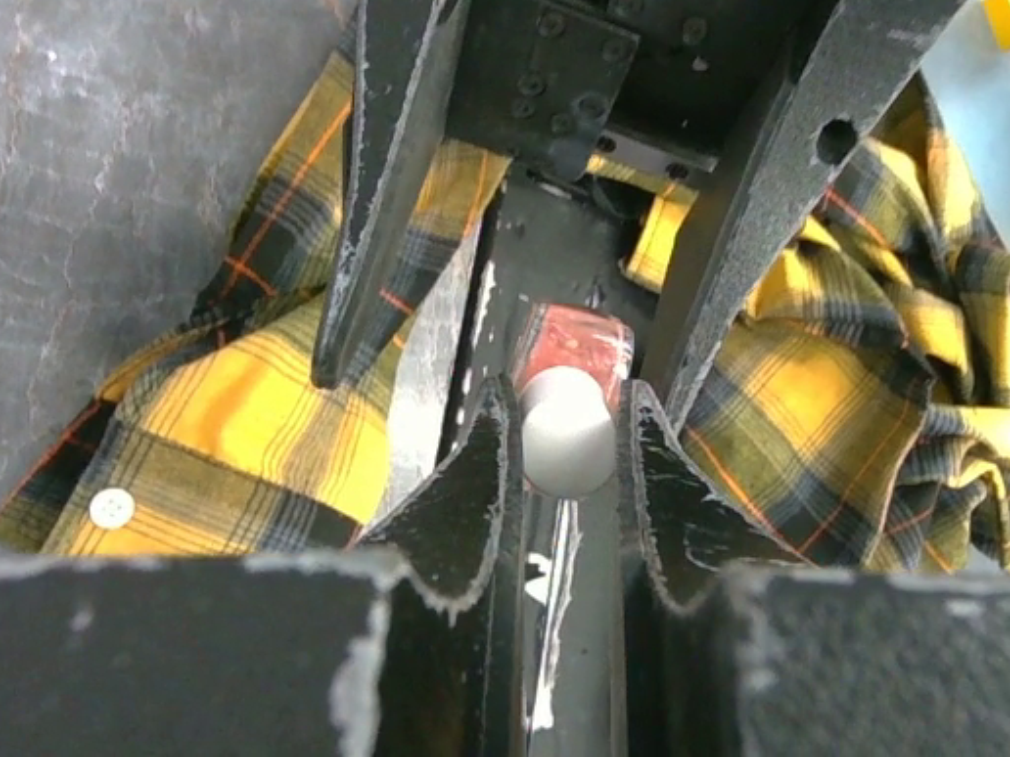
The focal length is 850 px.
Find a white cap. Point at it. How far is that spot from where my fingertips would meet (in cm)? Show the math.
Where the fingertips would meet: at (576, 395), depth ≈ 14.9 cm
White cap: at (564, 409), depth ≈ 12.5 cm
Forward = object depth - fingertip depth = 12.5 - 14.9 = -2.4 cm
Right of the fingertips ≈ -0.1 cm
Down from the fingertips ≈ -0.1 cm
Total distance = √(forward² + right² + down²) = √((-2.4)² + (-0.1)² + (-0.1)²) = 2.4 cm
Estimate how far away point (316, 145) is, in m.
0.331
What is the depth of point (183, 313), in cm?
33.8
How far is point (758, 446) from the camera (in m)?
0.409
